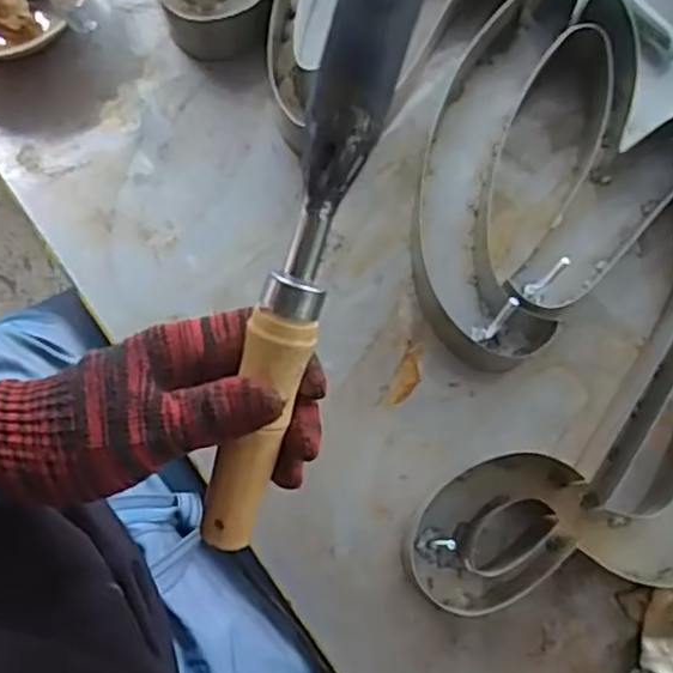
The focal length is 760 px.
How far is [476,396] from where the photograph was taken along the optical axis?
0.584 m

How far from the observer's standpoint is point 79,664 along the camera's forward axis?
38.2 centimetres

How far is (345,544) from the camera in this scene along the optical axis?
0.553m

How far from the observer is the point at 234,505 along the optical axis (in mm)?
358

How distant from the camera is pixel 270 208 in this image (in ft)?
2.020

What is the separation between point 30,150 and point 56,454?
39.2cm

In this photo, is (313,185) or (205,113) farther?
(205,113)

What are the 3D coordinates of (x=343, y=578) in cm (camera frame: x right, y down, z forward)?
(0.5, 17.4, 54.3)

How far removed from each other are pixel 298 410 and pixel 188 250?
0.298 m

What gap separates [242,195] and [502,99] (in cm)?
23.2

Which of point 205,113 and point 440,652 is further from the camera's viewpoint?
point 205,113

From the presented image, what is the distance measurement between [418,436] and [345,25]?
344mm

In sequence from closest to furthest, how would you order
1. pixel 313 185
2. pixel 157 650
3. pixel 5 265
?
pixel 313 185 → pixel 157 650 → pixel 5 265

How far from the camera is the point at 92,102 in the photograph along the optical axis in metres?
0.649

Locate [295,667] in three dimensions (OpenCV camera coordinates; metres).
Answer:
(-0.029, 0.234, 0.532)

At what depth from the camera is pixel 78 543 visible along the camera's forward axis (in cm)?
41.7

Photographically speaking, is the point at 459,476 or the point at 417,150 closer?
the point at 459,476

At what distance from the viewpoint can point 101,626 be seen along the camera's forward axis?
0.409m

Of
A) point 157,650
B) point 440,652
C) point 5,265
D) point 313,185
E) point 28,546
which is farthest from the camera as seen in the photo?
point 5,265

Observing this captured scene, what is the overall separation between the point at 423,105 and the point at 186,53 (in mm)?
205

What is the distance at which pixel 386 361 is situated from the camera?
1.926ft

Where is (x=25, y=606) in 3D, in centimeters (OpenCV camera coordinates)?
(-15.0, 13.0, 36.3)

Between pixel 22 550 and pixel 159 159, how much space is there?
1.182 feet
